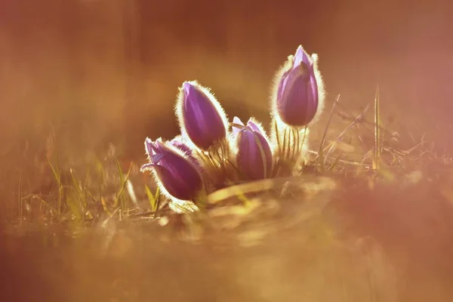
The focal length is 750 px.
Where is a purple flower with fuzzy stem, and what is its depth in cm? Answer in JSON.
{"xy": [297, 90], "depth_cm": 35.3}
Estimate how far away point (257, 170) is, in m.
0.346
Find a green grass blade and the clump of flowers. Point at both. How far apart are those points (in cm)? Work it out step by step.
Green grass blade: pixel (377, 132), depth ≈ 36.0 cm
Clump of flowers: pixel (236, 140), depth ≈ 35.0 cm
Difference in the image plane ≈ 6.8 cm
Depth difference = 36.0 − 35.0 = 1.0 cm
Distance = √(difference in the image plane² + depth difference²) = √(6.8² + 1.0²) = 6.9 cm
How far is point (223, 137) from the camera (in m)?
0.356
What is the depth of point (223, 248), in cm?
28.5
